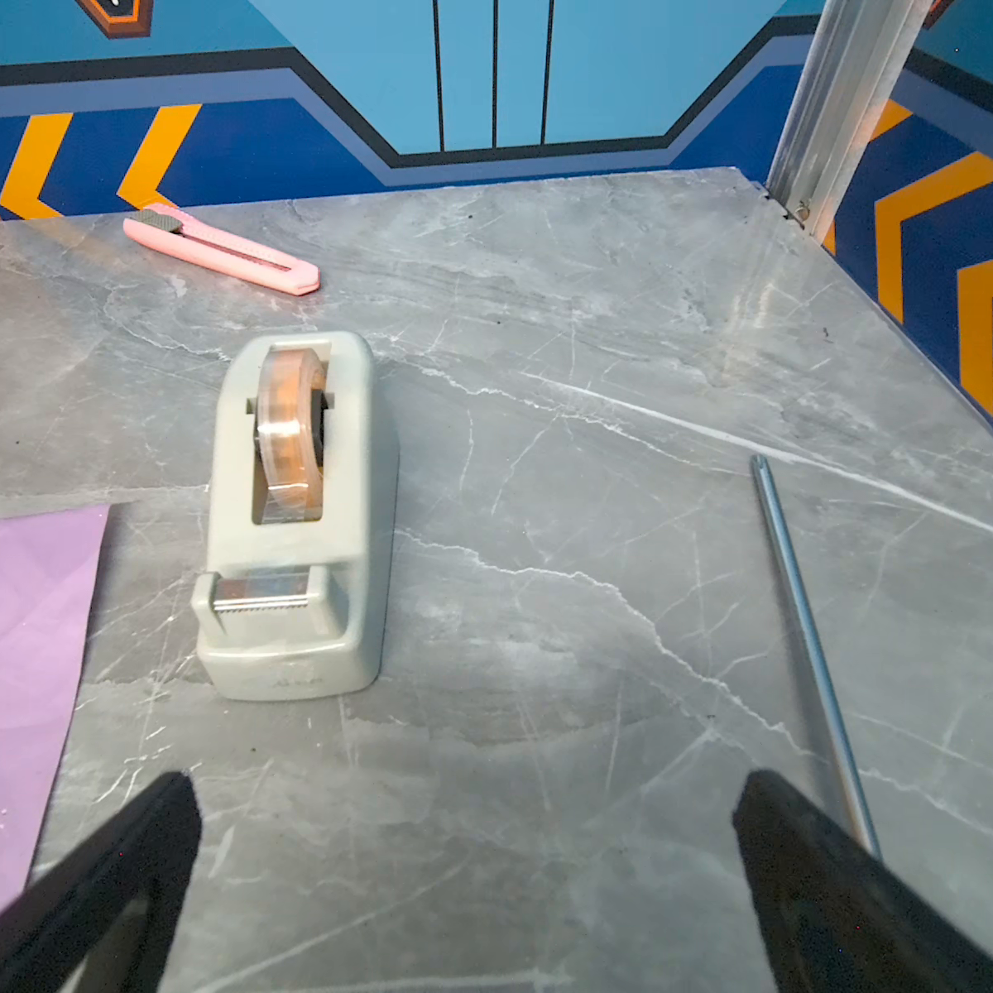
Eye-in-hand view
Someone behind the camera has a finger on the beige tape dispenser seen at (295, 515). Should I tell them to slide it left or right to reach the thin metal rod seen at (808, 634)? Right
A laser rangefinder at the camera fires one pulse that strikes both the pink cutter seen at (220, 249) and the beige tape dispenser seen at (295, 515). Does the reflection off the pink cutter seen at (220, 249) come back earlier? No
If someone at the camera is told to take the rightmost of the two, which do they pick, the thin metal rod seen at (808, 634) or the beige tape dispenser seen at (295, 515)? The thin metal rod
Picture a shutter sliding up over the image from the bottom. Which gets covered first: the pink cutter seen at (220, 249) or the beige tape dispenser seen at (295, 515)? The beige tape dispenser
